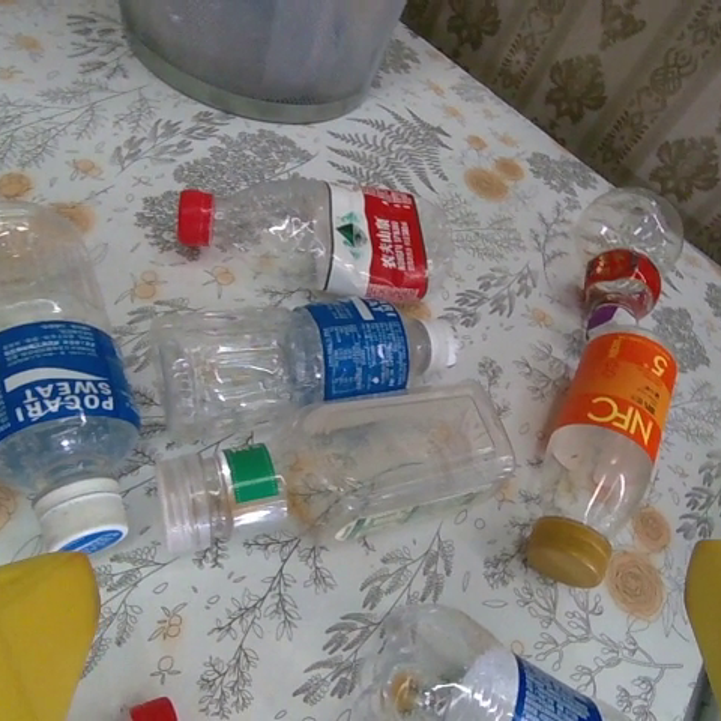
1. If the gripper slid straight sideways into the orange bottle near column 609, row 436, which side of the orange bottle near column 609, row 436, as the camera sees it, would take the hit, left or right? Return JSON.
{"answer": "left"}
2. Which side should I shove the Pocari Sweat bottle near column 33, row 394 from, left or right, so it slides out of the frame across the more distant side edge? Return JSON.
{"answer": "left"}
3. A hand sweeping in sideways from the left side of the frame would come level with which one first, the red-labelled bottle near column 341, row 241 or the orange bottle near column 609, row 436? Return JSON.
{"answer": "the red-labelled bottle"}
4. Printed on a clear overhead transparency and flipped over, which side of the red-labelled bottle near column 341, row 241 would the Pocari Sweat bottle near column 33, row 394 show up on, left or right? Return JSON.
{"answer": "right"}
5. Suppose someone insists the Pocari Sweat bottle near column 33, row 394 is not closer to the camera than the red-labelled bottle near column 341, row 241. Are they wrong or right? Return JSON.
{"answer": "wrong"}
